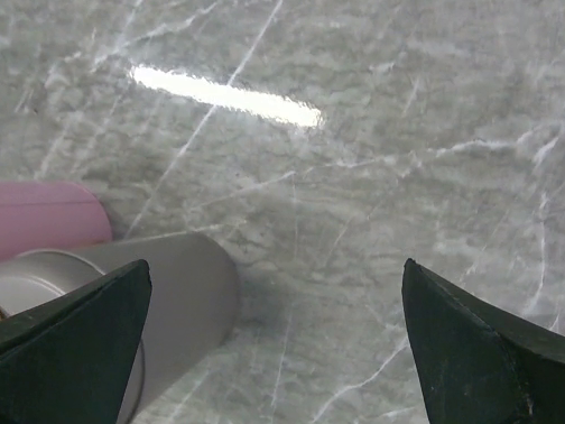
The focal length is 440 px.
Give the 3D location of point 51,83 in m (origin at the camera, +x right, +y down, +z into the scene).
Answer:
(-0.206, -0.114, 0.393)

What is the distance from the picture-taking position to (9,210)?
0.29 metres

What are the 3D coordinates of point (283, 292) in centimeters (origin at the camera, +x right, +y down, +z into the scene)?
(0.1, 6.3, 34.6)

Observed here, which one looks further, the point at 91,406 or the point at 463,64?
the point at 463,64

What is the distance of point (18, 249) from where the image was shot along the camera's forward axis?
0.29 metres

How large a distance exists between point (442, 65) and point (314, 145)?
10.5cm

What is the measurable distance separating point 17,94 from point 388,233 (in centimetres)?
35.2

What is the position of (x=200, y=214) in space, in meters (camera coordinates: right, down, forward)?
(-0.067, 0.002, 0.361)

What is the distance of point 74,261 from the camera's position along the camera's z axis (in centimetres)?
22.0

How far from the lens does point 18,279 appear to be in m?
0.21

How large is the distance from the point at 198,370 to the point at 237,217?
135 mm

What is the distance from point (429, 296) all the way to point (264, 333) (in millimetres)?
252

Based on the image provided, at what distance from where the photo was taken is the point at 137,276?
139 millimetres

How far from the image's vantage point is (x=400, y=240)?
0.32 metres

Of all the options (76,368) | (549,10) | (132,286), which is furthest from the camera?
(549,10)

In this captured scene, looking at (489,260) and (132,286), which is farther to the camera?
(489,260)

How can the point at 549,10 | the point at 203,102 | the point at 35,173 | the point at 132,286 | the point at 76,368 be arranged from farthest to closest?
the point at 35,173
the point at 203,102
the point at 549,10
the point at 132,286
the point at 76,368

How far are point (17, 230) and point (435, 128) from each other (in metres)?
0.29

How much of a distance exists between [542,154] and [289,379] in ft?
0.81

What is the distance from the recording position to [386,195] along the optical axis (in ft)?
1.05

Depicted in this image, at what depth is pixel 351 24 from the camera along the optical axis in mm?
321

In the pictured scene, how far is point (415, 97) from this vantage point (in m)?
0.31

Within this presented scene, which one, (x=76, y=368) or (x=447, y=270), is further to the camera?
(x=447, y=270)
